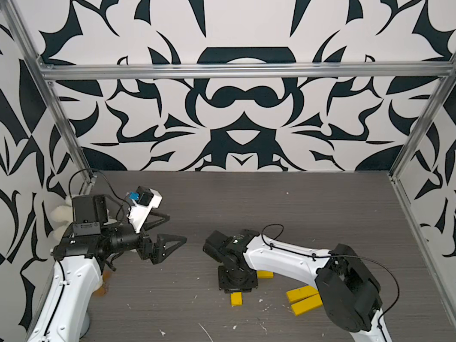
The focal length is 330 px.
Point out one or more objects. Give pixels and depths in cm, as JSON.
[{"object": "aluminium horizontal frame bar", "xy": [113, 70], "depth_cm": 94.9}]
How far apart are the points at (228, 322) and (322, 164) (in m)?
0.699
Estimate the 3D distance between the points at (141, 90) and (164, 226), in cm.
48.5
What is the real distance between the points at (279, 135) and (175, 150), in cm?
38.2
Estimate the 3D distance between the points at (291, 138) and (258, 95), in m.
0.214
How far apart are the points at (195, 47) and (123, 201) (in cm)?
52.1
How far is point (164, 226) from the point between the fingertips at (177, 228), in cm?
3.6
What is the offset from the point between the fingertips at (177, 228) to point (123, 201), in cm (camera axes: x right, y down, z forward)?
-8.8, -6.2, -11.5
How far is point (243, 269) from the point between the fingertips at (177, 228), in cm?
18.1
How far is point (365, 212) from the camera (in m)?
1.133
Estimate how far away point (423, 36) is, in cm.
89.8
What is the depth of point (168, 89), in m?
1.007
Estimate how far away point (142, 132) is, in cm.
112.7
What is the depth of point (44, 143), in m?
1.022
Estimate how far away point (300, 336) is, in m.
0.864
